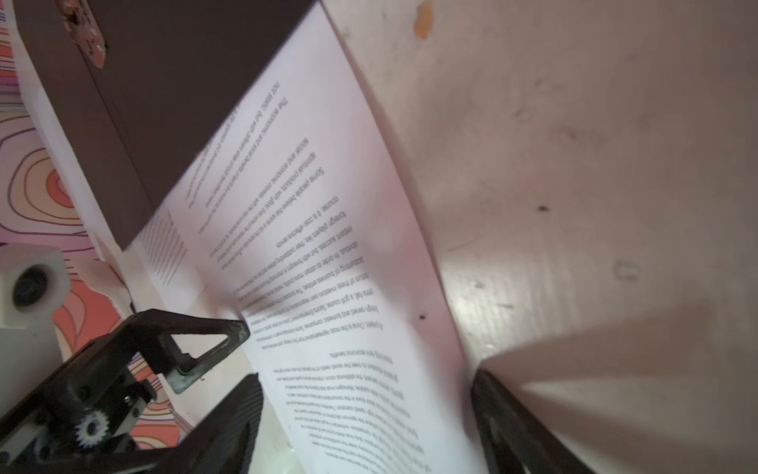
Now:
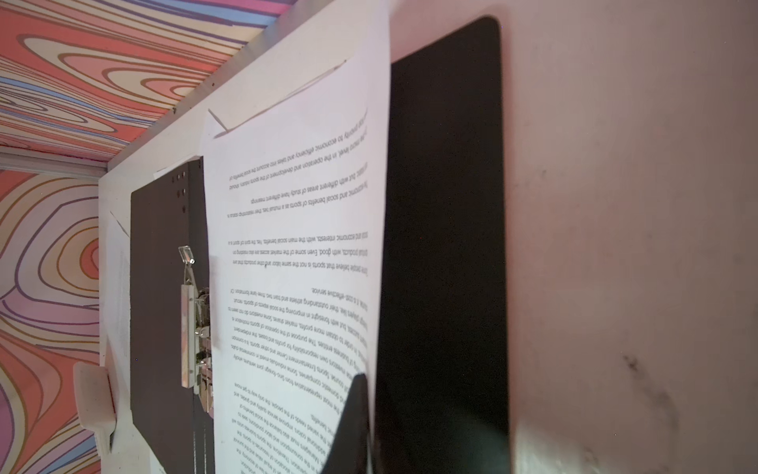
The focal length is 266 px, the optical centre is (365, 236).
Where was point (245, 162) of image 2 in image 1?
out of view
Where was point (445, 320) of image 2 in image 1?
out of view
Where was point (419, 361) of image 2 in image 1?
out of view
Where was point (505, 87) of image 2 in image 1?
out of view
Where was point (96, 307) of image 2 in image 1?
[85, 233]
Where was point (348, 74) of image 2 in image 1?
out of view
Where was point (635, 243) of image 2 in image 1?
out of view
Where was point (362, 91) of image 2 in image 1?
out of view
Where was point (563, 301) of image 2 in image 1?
out of view
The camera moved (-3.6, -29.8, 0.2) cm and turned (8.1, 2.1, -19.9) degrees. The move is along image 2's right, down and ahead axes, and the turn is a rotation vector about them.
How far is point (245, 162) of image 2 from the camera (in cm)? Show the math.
Same point in image 1: out of view, so can't triangulate
Depth by eye ≈ 18.7 cm
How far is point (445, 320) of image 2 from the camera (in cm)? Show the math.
Same point in image 1: out of view, so can't triangulate
Depth by eye ≈ 10.1 cm
